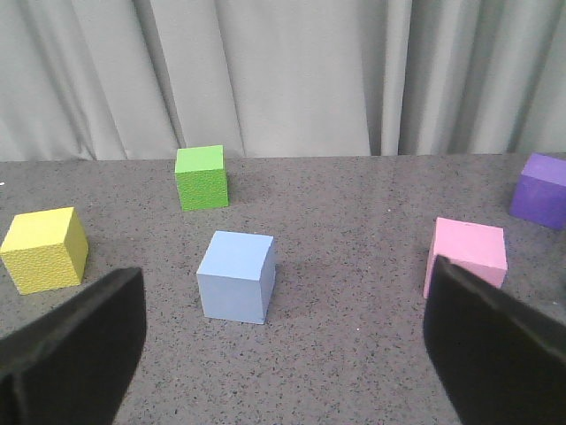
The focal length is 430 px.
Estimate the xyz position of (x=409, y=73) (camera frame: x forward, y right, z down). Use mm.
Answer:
(639, 185, -175)

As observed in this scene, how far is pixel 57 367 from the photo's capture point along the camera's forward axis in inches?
2.68

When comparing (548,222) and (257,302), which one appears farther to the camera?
(548,222)

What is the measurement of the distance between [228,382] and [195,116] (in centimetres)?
38.6

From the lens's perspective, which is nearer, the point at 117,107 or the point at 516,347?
the point at 516,347

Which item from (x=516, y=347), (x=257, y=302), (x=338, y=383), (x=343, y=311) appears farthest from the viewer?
(x=343, y=311)

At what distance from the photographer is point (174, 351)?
15.61 inches

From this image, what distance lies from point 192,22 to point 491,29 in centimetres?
40.4

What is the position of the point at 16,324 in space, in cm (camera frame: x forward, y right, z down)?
(42.5, -26.0, 12.8)

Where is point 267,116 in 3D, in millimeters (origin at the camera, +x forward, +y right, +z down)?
(655, -25, -115)

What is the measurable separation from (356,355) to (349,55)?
15.26 inches

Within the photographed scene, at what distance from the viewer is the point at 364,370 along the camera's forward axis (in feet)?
1.227

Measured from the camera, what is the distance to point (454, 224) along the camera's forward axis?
436mm

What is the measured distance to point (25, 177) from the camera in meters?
0.653

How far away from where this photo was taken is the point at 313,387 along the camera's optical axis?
0.363 m

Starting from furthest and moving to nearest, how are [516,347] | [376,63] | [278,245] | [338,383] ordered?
[376,63] > [278,245] > [338,383] > [516,347]

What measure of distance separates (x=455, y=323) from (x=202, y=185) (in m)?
0.479

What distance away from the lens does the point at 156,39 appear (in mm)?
592

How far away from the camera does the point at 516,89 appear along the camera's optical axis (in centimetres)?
62.2

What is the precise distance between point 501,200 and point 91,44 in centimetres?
57.2

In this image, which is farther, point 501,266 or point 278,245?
point 278,245

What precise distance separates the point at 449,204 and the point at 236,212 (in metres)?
0.276

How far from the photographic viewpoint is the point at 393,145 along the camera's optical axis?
0.677 meters
